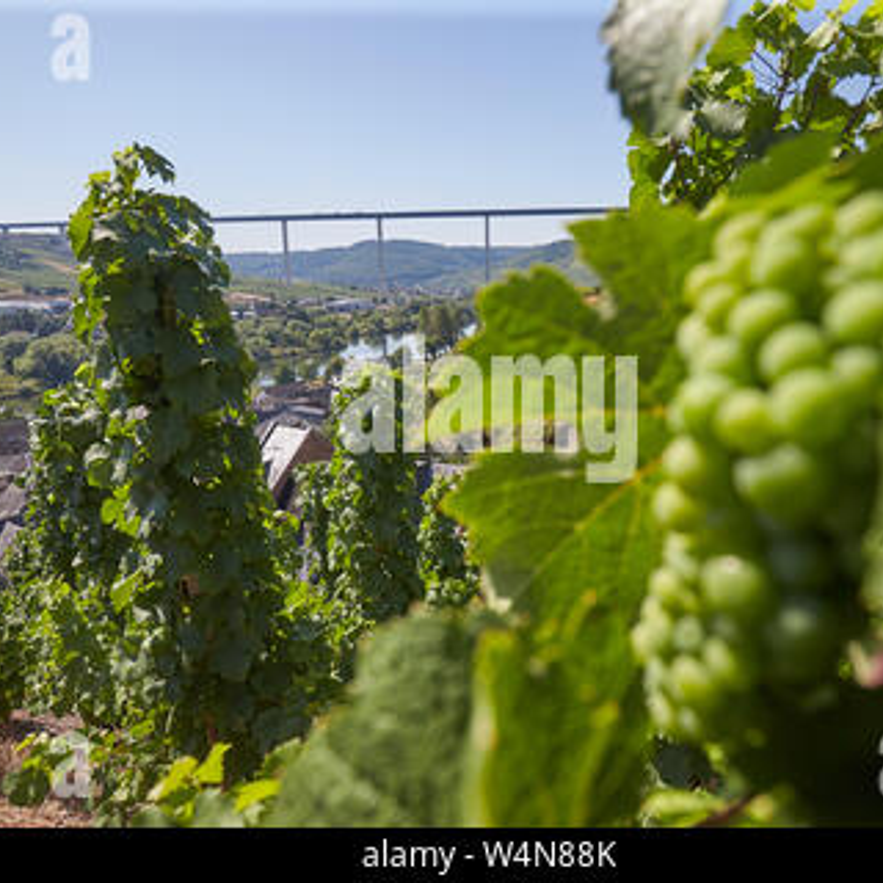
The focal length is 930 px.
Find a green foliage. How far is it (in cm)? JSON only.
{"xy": [161, 517], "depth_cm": 310.7}
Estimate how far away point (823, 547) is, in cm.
184.5
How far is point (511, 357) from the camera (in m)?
1.927
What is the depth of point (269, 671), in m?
3.366
